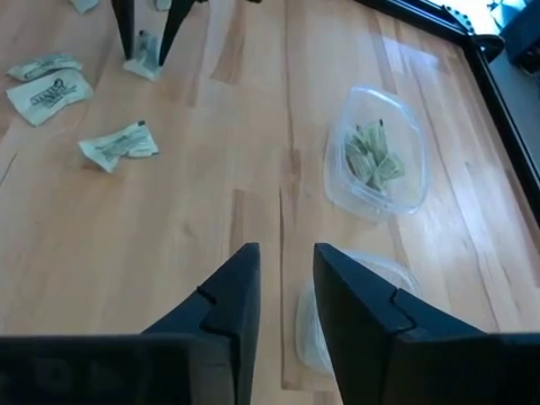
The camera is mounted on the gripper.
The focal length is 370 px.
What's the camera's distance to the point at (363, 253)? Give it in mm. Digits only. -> 332
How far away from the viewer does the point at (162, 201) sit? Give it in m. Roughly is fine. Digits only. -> 0.28
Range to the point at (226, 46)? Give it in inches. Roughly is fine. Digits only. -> 16
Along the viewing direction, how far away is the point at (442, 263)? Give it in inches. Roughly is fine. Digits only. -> 15
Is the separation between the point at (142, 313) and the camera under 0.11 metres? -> No.
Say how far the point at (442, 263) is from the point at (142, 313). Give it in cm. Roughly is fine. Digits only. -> 29
